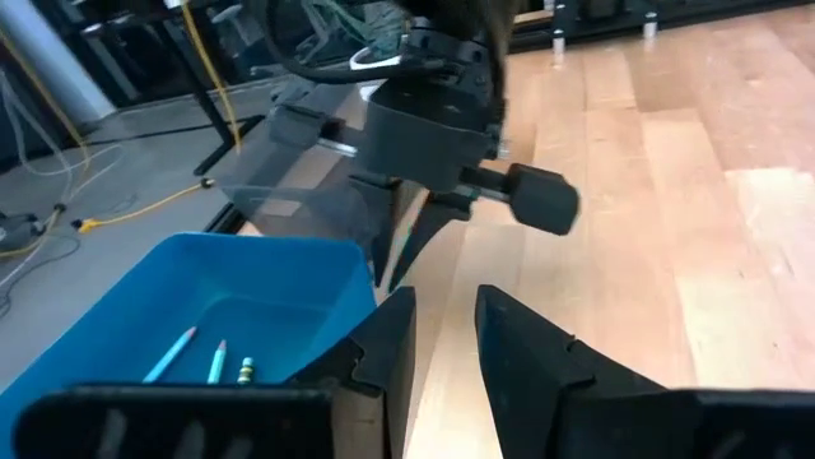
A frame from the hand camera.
Is the separation between the light-blue pencil at column 168, row 361 and the tool tip below 0.1 m? True or false?
false
Is the separation between the blue bin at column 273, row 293 and the tool tip below 0.2 m? True or false?
false
